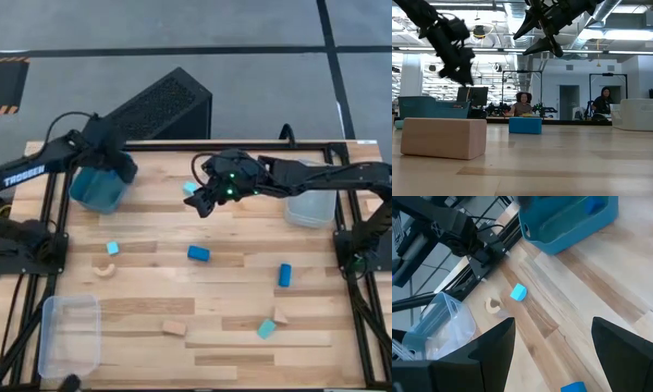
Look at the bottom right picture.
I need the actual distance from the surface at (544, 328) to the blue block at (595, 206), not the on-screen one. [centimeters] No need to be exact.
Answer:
29 centimeters
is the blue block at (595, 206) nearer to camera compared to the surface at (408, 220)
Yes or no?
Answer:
yes
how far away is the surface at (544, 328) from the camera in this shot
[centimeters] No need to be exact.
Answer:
36 centimeters
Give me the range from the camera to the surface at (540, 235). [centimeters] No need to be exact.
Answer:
45 centimeters
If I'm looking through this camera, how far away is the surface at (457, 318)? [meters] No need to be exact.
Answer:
0.45 meters
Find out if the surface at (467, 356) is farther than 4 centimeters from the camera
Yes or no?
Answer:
yes
